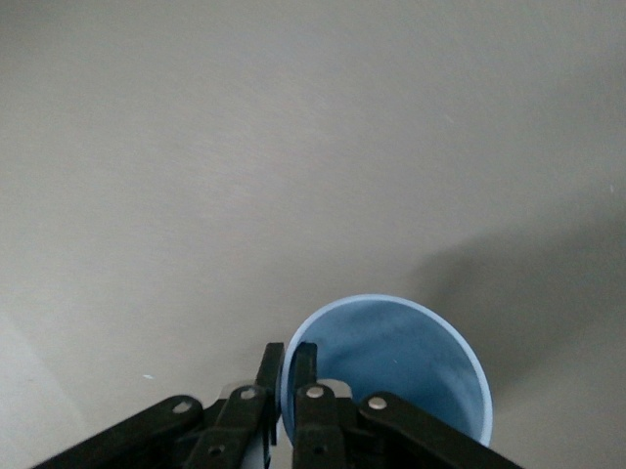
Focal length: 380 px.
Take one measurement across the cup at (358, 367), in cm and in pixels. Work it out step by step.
Actual size ≈ 7.3 cm
Endpoints: (283, 365), (483, 371)
Size in the image = √((483 - 283)² + (371 - 365)²) = 200 px
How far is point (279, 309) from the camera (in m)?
0.274
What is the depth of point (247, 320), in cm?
28.7
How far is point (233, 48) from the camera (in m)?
0.227
